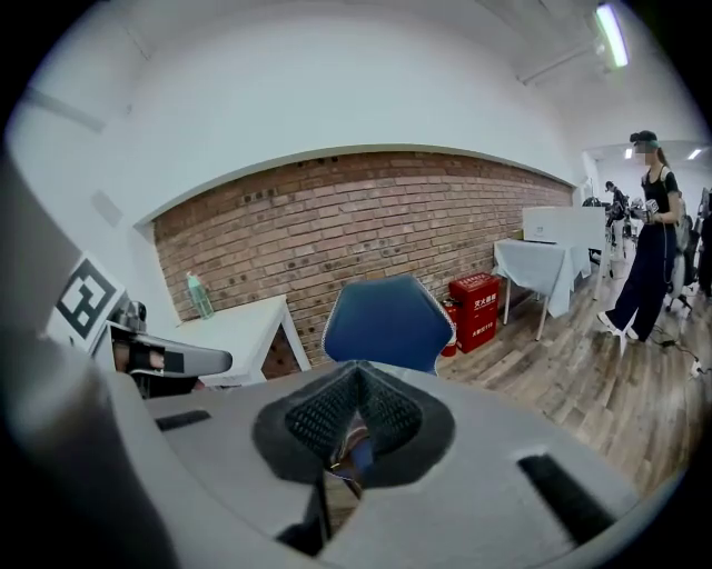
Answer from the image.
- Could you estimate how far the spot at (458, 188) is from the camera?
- 99.3 centimetres
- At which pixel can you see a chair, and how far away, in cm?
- (389, 317), 57.8 centimetres
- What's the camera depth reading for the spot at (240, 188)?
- 73.1 centimetres
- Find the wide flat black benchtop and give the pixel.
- Not in view
